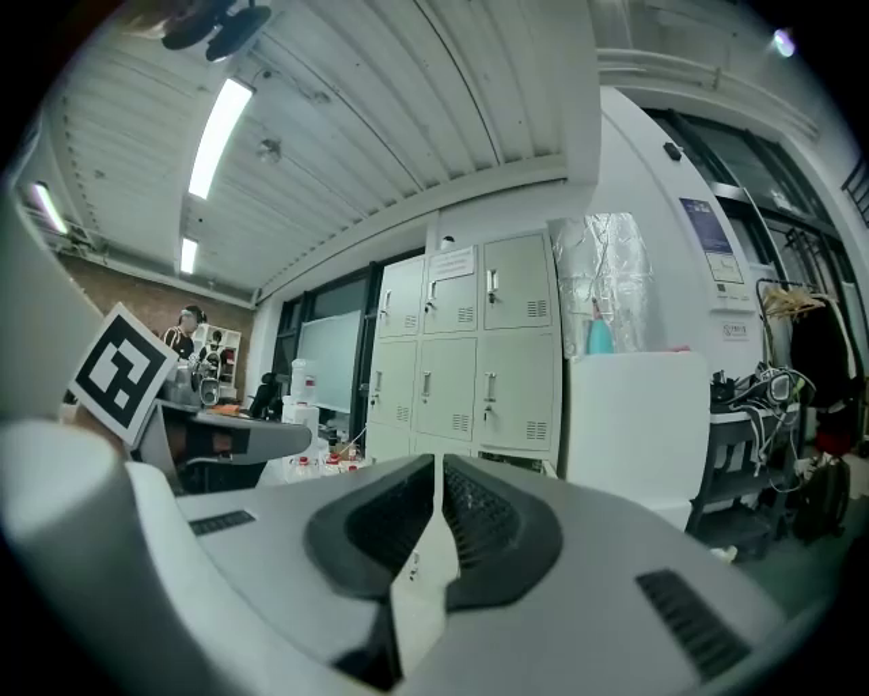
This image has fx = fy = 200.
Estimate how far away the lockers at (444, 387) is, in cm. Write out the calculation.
True span ≈ 39.3 cm
Edge pixels: (442, 436), (448, 339)
Apparent span = √((448 − 442)² + (436 − 339)²) = 97 px
Depth = focal length × true span ÷ apparent span = 200 × 39.3 ÷ 97 = 81.0 cm
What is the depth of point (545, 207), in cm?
115.0
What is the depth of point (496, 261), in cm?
79.5
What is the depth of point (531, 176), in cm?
116.1
